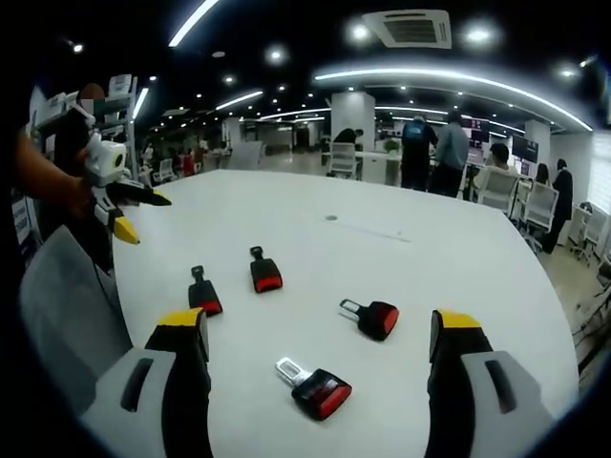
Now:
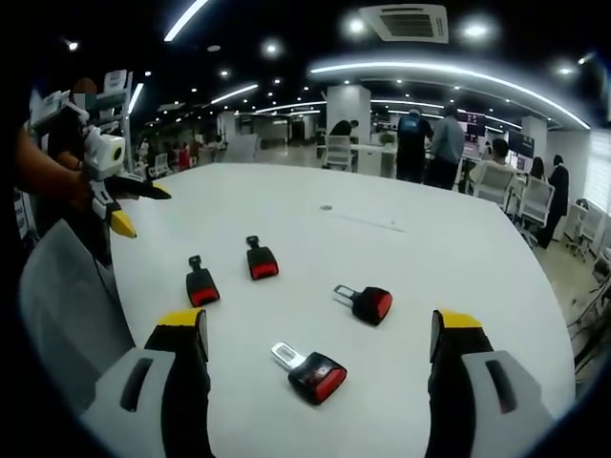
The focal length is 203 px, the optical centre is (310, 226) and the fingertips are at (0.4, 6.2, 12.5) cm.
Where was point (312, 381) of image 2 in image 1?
[317, 398]
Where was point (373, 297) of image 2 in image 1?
[379, 312]
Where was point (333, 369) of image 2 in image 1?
[338, 386]
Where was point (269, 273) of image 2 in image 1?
[273, 286]
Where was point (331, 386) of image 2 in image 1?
[336, 403]
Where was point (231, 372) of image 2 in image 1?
[234, 384]
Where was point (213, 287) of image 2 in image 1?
[216, 300]
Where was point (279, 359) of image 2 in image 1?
[283, 374]
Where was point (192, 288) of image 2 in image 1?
[194, 301]
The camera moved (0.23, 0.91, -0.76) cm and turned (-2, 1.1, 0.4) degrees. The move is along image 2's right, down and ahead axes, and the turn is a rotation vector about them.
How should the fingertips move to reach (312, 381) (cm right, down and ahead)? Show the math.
Same point in image 1: (317, 398)
Lens distortion: too large to triangulate
Depth by eye ≈ 16.5 cm
Right of the camera ≈ 0.2 cm
Down from the camera ≈ 16.2 cm
Offset = (right, down, depth) - fingertips = (0.2, 16.2, 16.5) - (0.4, 6.2, 12.5) = (-0.2, 10.0, 4.0) cm
Is that point where the fingertips would close? no
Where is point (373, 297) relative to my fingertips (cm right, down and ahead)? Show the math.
Same point in image 1: (379, 312)
Lens distortion: too large to triangulate
Depth by eye ≈ 27.0 cm
Right of the camera ≈ 9.1 cm
Down from the camera ≈ 10.3 cm
Offset = (right, down, depth) - fingertips = (9.1, 10.3, 27.0) - (0.4, 6.2, 12.5) = (8.7, 4.1, 14.5) cm
Is that point where the fingertips would close? no
